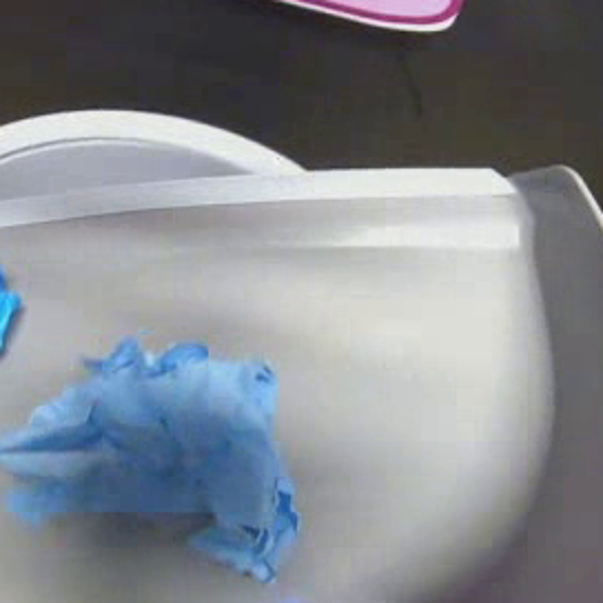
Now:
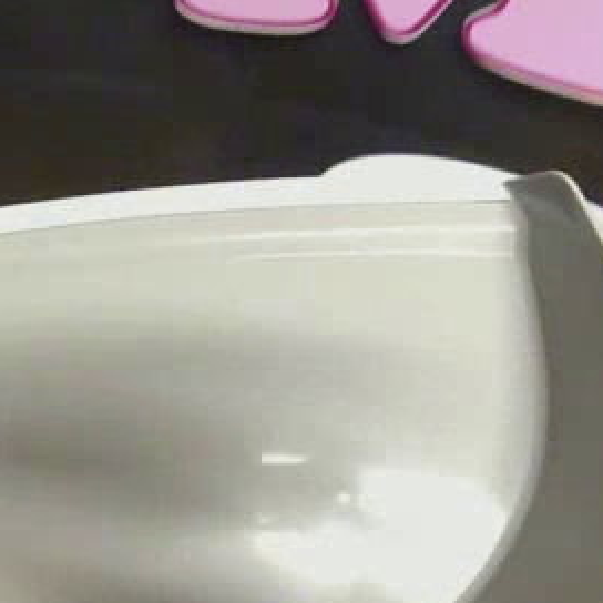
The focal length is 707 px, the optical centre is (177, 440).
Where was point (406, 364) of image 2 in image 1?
moved
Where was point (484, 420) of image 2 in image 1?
moved
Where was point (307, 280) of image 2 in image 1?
moved
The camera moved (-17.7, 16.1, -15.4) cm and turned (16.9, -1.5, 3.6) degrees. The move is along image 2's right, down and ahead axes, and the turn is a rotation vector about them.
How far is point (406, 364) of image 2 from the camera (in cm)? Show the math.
Same point in image 1: it moved, so can't triangulate
Depth by eye ~ 14.3 cm
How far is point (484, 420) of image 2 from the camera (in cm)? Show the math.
Same point in image 1: it moved, so can't triangulate
Depth by eye ~ 13.8 cm
